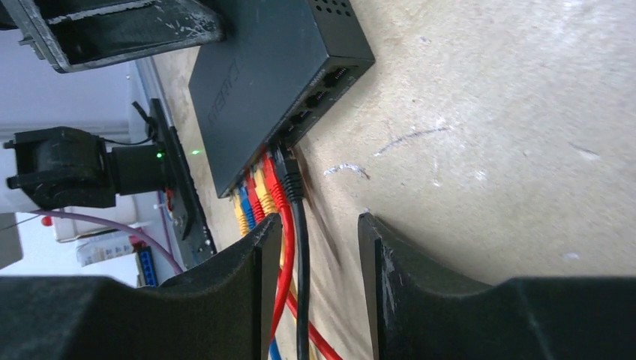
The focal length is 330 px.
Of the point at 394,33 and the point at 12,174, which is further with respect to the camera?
the point at 12,174

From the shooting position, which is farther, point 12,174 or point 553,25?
point 12,174

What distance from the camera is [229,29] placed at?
186 millimetres

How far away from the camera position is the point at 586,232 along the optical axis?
0.280 ft

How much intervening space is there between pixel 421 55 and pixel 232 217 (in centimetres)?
22.9

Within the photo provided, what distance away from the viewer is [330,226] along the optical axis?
0.582ft

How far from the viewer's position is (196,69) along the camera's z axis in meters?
0.238

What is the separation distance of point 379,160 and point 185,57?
0.293m

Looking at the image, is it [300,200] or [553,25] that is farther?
[300,200]

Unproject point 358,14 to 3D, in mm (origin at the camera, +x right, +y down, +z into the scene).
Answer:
(15, -73, 138)

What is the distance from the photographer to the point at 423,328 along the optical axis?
5.8 centimetres

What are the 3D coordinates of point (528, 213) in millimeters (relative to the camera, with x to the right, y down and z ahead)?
(61, 9, 96)

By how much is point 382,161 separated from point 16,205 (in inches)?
15.57

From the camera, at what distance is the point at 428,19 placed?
0.113 meters

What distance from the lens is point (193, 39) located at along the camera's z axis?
0.579 feet

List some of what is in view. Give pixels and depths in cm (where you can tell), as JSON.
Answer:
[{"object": "red plug", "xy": [274, 187], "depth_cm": 18.3}, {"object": "black plug", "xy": [289, 172], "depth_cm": 17.3}, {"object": "black cable", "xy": [301, 299]}, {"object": "red cable", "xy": [288, 260]}]

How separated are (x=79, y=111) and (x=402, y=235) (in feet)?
2.447

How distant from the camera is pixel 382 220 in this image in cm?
14.5
